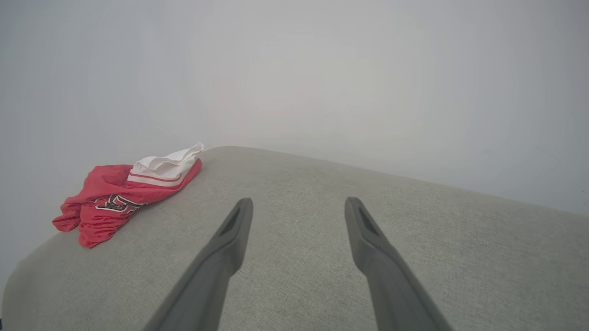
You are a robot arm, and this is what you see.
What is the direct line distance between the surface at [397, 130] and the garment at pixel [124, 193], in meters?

0.528

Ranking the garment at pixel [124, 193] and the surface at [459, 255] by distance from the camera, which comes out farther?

garment at pixel [124, 193]

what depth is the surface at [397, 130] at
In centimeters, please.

48.8

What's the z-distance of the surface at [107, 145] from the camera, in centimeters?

80.0

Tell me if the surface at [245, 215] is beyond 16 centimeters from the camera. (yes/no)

no

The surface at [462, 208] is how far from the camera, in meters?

0.299

